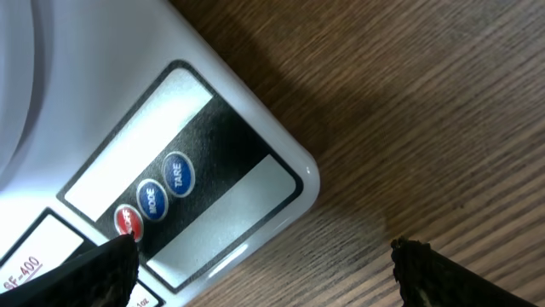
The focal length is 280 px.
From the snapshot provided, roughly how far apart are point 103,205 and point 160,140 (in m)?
0.034

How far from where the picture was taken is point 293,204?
0.301ft

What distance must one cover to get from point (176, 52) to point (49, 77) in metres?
0.040

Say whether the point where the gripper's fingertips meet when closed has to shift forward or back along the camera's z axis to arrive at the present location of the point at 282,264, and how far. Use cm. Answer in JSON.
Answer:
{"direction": "forward", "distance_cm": 2.0}

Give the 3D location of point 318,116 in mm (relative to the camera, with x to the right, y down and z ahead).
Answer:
(16, -14, 99)

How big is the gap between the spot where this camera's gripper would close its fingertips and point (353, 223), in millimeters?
34

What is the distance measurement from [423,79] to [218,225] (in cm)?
8.5

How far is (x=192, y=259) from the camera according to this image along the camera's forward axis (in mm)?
101

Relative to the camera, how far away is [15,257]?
105 millimetres

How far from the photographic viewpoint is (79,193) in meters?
0.095

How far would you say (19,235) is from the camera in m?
0.102

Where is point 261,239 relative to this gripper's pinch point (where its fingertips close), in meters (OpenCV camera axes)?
(-0.003, -0.004, 0.001)

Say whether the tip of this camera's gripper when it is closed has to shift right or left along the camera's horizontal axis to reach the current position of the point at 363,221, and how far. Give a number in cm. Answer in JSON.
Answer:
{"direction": "right", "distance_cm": 3.5}

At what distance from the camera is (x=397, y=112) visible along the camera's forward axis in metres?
0.095

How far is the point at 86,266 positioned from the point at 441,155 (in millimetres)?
114

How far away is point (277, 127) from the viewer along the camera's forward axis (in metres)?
0.087

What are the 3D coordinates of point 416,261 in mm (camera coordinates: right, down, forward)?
(46, 34, 88)

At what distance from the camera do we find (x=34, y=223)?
100 millimetres

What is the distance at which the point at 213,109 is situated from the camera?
0.084 meters

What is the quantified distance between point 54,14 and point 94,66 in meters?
0.016

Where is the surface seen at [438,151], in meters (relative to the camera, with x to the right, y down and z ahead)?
(0.058, -0.001, 0.096)

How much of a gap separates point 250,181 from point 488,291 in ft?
0.217
